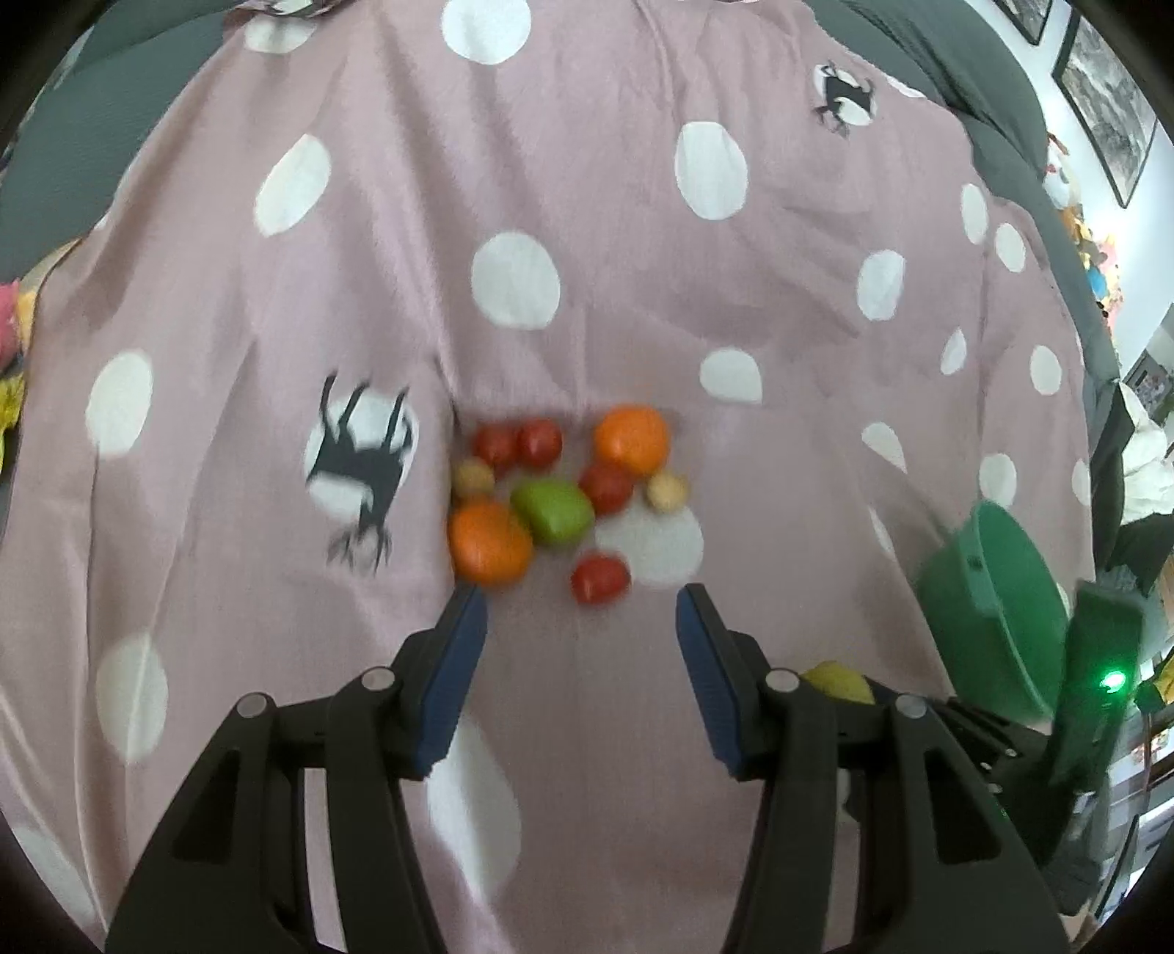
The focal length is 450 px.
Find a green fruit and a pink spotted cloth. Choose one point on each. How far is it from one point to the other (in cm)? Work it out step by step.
Green fruit: at (552, 511), depth ~ 21.6 cm
Pink spotted cloth: at (588, 221), depth ~ 27.2 cm
Difference across the image ~ 19.2 cm
Depth difference = 27.2 - 21.6 = 5.6 cm
Total distance = sqrt(difference across the image**2 + depth difference**2) = sqrt(19.2**2 + 5.6**2) = 20.0 cm
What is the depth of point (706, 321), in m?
0.333
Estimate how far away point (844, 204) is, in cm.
26.4
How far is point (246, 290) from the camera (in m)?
0.200
